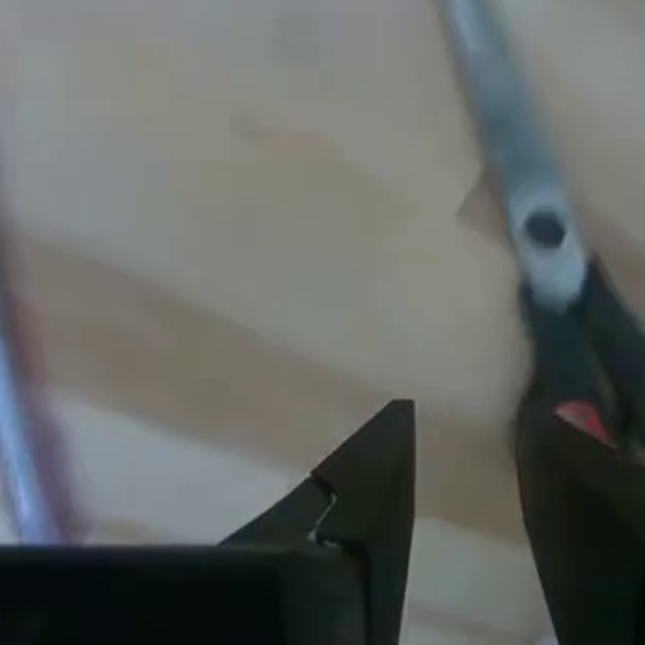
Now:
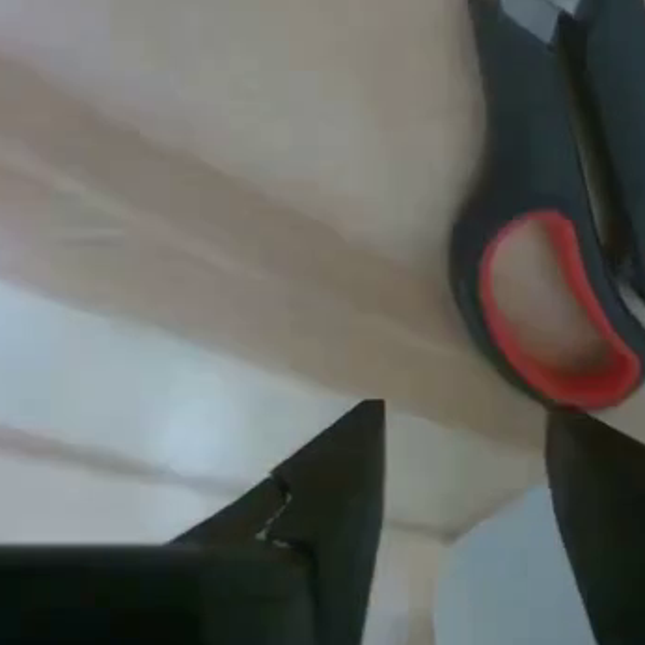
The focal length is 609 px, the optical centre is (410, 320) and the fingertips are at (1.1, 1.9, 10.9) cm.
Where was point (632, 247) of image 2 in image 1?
[635, 419]
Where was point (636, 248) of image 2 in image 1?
[637, 420]
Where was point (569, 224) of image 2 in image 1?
[592, 408]
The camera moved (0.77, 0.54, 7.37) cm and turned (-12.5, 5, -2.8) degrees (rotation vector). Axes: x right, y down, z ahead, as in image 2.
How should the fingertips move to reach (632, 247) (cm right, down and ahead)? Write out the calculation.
Same point in image 1: (635, 419)
Lens distortion: small
Corrected for the turn = (635, 419) rotated by (12.5, -5, 2.8) degrees = (572, 294)
Shift in x = 572 - 632 = -60 px
Pixels from centre = 572 - 410 = 162 px
Depth = (focal length · move right - pixels from centre · move ahead) / shift = (609 · 0.77 - 162 · 7.37) / (-60) = (468.93 - 1193.94) / (-60) = -725.01 / (-60) = 12.1 cm
Right of the camera = (x - centre x) · depth / focal length = (632 - 410) · 12.1 / 609 = 4.4 cm
Down from the camera = (y - centre y) · depth / focal length = (247 - 320) · 12.1 / 609 = -1.5 cm
Offset = (right, down, depth) - fingertips = (4.4, -1.5, 12.1) - (1.1, 1.9, 10.9) = (3.3, -3.4, 1.2) cm
Between the fingers? no
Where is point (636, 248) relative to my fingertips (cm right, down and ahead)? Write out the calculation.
Same point in image 1: (637, 420)
Lens distortion: small
Corrected for the turn = (637, 420) rotated by (12.5, -5, 2.8) degrees = (574, 295)
Shift in x = 574 - 636 = -62 px
Pixels from centre = 574 - 410 = 164 px
Depth = (focal length · move right - pixels from centre · move ahead) / shift = (609 · 0.77 - 164 · 7.37) / (-62) = (468.93 - 1208.68) / (-62) = -739.75 / (-62) = 11.9 cm
Right of the camera = (x - centre x) · depth / focal length = (636 - 410) · 11.9 / 609 = 4.4 cm
Down from the camera = (y - centre y) · depth / focal length = (248 - 320) · 11.9 / 609 = -1.4 cm
Offset = (right, down, depth) - fingertips = (4.4, -1.4, 11.9) - (1.1, 1.9, 10.9) = (3.3, -3.3, 1.0) cm
Between the fingers? no
